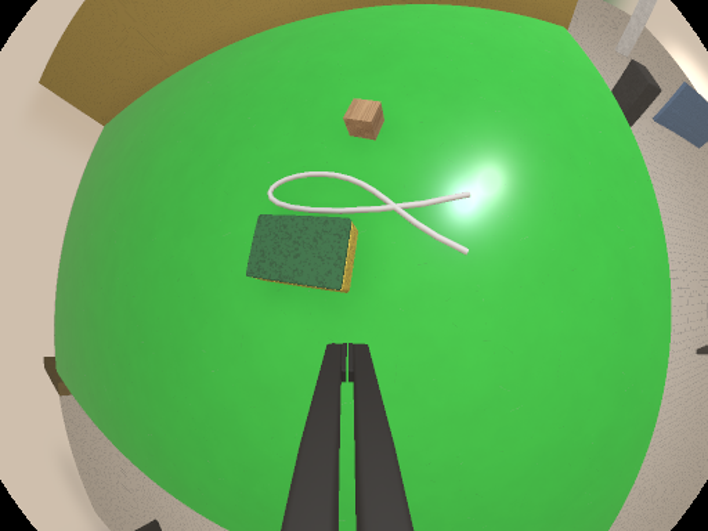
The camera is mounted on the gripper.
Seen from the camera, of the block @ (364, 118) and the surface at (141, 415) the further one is the surface at (141, 415).
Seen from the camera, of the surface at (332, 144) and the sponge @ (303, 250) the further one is the surface at (332, 144).
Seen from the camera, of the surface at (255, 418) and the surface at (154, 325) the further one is the surface at (154, 325).
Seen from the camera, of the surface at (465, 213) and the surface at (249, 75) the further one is the surface at (249, 75).
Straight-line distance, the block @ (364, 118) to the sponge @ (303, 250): 15.6 cm.
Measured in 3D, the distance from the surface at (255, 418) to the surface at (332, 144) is 33.4 cm.
